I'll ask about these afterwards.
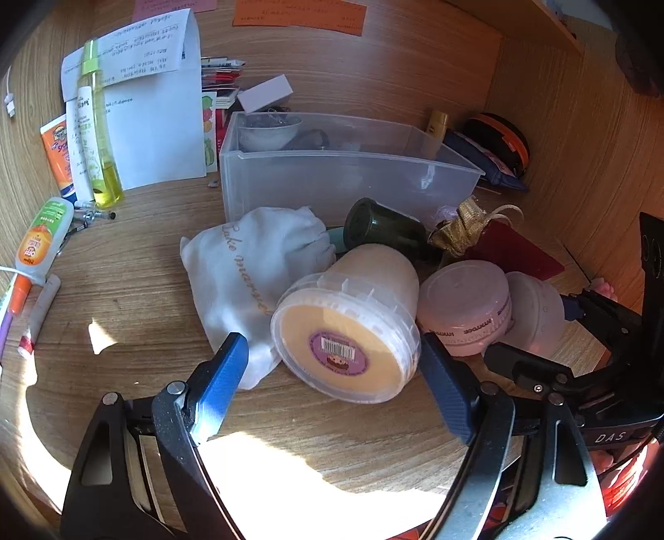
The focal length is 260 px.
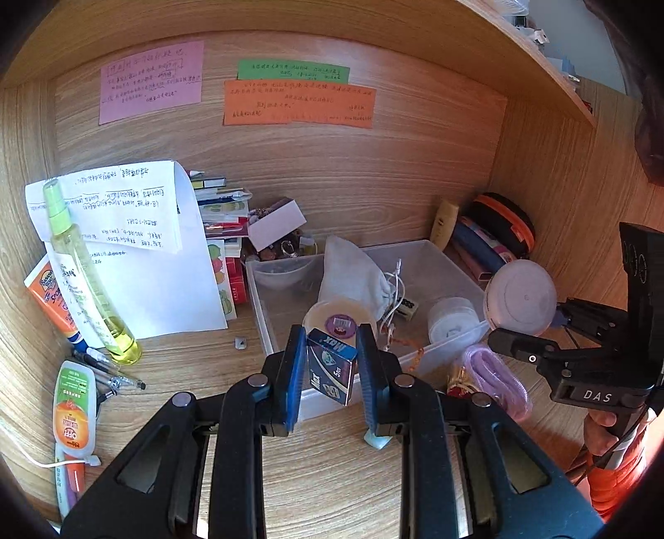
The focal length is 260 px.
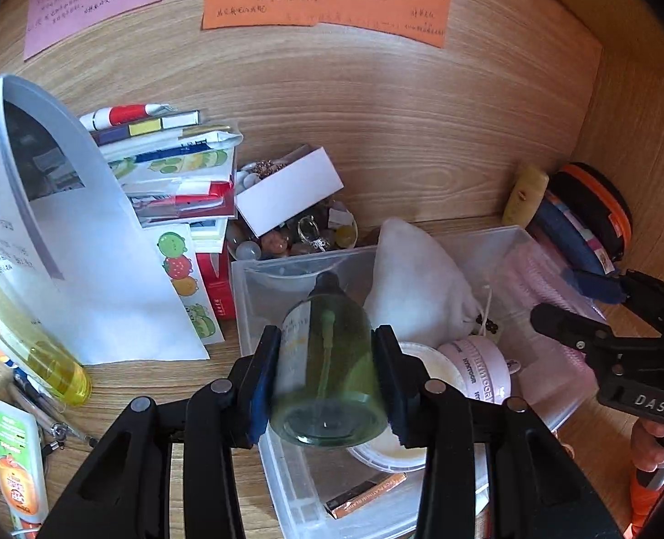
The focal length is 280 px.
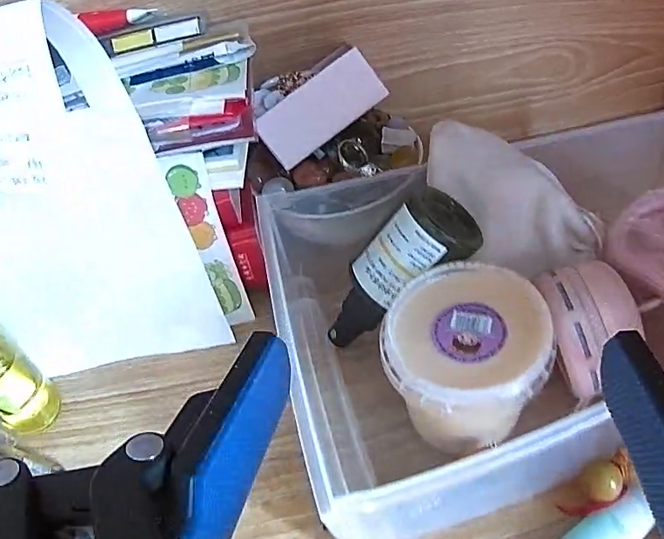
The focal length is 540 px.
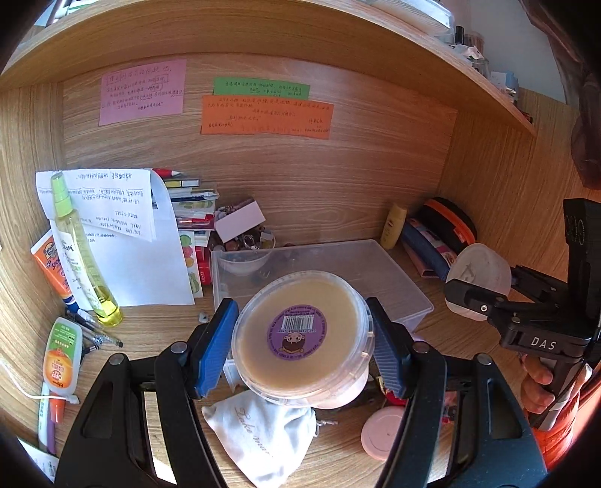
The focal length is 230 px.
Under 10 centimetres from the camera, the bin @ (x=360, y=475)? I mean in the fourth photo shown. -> No
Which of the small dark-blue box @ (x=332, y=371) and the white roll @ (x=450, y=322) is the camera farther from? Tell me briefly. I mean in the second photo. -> The white roll is deeper.
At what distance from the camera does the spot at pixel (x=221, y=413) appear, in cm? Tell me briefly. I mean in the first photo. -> Approximately 7.3 centimetres.
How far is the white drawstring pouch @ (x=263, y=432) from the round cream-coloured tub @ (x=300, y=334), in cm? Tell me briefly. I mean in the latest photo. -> Straight line: 12.8 centimetres.
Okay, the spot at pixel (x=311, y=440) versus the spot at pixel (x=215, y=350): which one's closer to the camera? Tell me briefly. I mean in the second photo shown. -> The spot at pixel (x=311, y=440).
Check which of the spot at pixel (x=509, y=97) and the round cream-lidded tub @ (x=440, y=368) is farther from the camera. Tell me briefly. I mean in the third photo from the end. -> The spot at pixel (x=509, y=97) is the more distant one.
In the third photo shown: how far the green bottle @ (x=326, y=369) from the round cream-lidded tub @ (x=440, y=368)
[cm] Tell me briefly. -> Close to 7.7 centimetres.
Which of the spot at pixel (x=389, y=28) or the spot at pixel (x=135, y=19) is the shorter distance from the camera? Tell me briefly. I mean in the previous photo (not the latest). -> The spot at pixel (x=135, y=19) is nearer.
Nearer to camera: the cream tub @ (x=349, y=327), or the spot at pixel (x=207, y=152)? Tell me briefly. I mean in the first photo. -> The nearer one is the cream tub @ (x=349, y=327).
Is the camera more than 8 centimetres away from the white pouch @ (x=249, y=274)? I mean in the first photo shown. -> Yes
